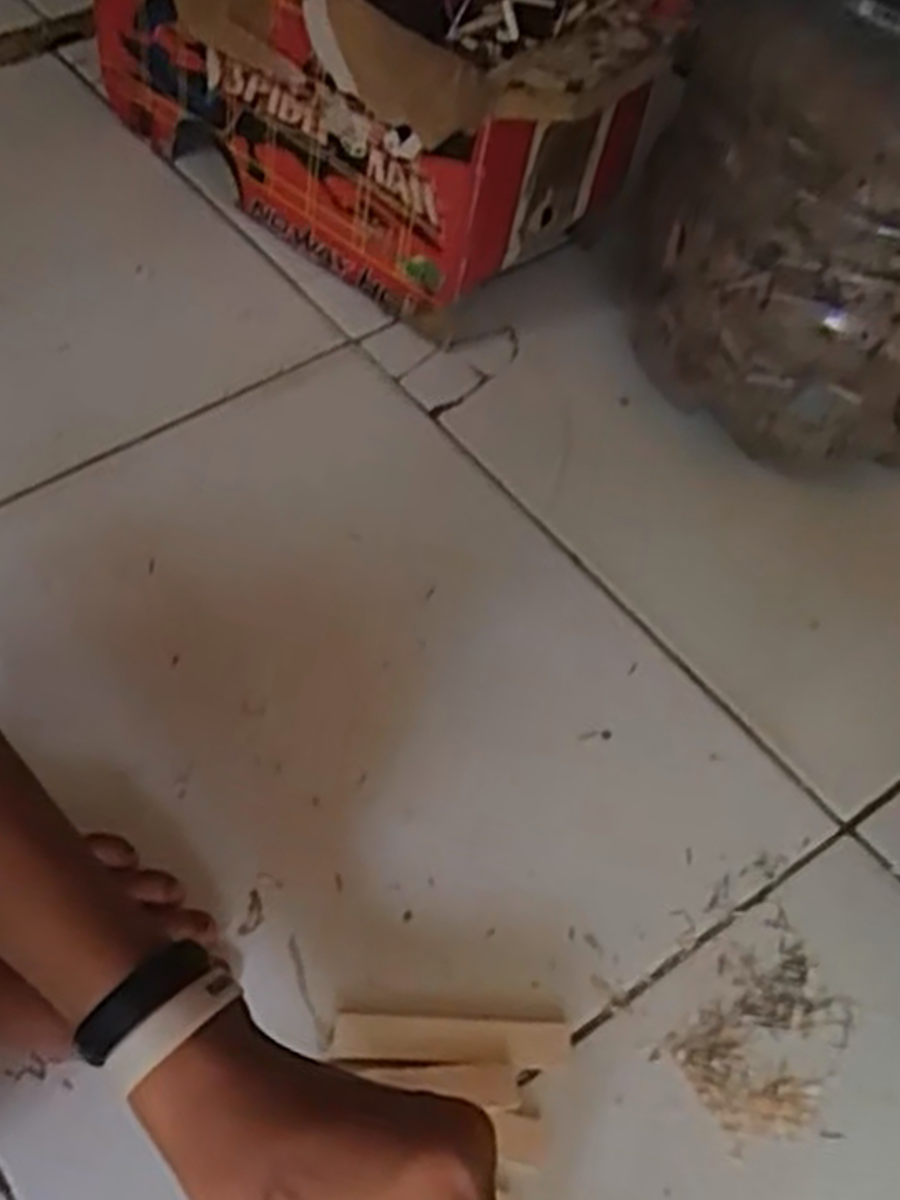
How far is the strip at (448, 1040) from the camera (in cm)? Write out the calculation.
Edge pixels: (329, 1037), (569, 1043)
Real span ≈ 10.1 cm
Apparent span = √((569 − 329)² + (1043 − 1037)²) = 240 px
Focal length ≈ 1180 px
Depth = focal length × real span / apparent span = 1180 × 10.1 / 240 = 49.7 cm
